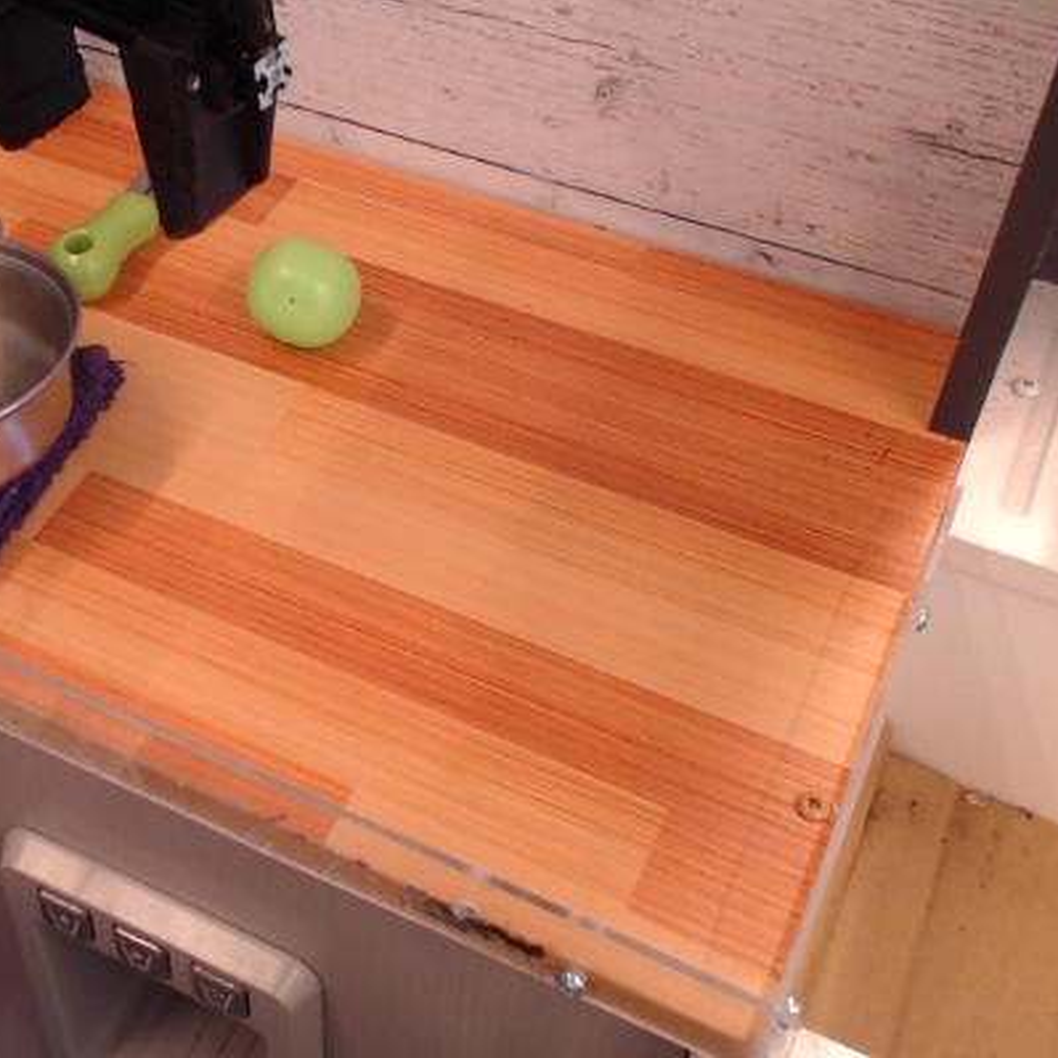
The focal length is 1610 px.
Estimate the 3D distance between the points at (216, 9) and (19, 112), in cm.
8.1
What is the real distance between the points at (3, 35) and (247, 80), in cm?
7.7
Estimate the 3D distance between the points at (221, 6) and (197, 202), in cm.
4.2
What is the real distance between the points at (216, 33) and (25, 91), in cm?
7.6
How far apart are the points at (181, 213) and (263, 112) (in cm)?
2.6
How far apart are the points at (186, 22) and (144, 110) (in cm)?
2.0
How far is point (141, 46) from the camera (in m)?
0.290
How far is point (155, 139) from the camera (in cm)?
30.6
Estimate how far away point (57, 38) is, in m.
0.353
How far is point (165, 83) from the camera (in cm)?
29.1
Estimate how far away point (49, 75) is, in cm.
35.6
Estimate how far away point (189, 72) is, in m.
0.291
